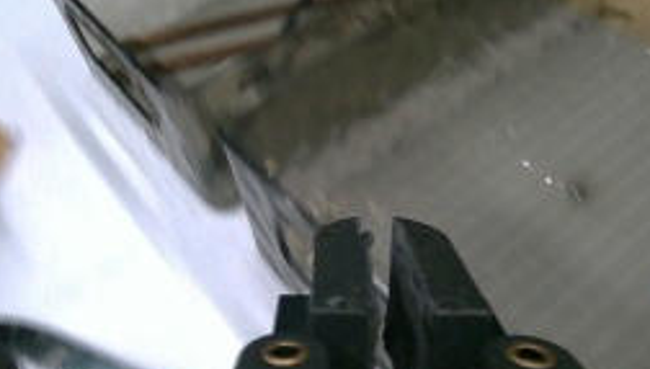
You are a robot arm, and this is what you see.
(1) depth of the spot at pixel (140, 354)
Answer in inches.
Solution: 8.7 inches
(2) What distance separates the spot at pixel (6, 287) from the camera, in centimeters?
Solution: 24.7 centimeters
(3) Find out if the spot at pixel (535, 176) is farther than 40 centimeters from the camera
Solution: no
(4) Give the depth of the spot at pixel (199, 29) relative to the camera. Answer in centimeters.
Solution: 34.6 centimeters
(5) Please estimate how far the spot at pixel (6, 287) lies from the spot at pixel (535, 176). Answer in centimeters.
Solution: 24.6 centimeters
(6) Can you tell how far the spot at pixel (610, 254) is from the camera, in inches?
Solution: 9.2 inches
